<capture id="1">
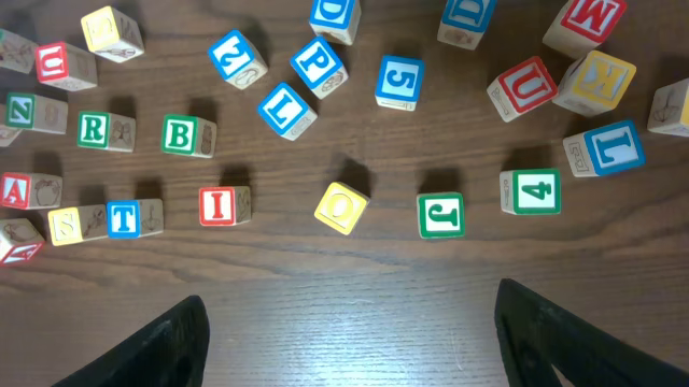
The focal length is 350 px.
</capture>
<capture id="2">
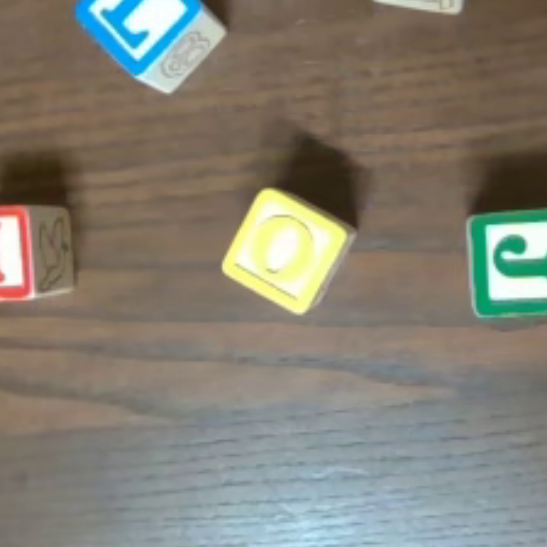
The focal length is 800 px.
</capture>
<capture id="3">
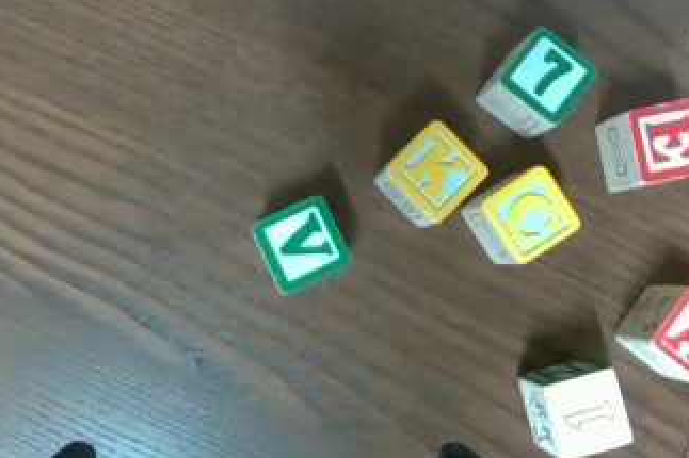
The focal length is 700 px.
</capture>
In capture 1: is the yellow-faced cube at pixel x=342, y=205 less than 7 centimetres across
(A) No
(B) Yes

B

